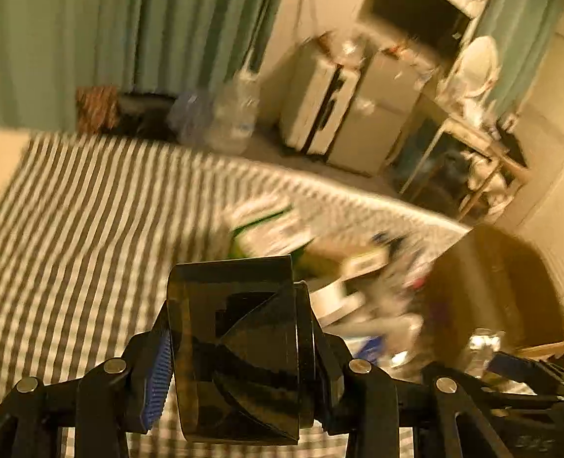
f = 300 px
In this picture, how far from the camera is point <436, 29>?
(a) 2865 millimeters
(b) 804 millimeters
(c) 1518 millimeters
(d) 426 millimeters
(c) 1518 millimeters
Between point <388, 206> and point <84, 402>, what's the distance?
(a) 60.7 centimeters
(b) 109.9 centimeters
(a) 60.7 centimeters
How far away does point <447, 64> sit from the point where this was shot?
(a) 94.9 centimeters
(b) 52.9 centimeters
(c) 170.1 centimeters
(c) 170.1 centimeters
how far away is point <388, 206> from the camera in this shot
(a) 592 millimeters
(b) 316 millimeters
(a) 592 millimeters
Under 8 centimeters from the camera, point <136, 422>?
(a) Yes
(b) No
(a) Yes
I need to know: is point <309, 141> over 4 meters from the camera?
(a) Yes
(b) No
(b) No
